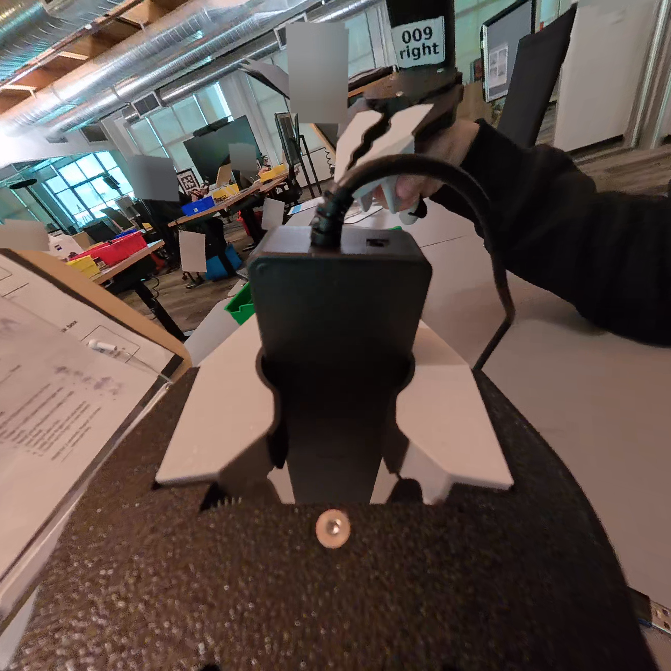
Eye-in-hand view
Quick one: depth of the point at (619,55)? 263.9 cm
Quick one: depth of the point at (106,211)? 468.4 cm
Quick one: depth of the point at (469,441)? 7.0 cm
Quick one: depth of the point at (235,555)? 4.7 cm
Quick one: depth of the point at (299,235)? 8.0 cm
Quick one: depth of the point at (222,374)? 9.0 cm
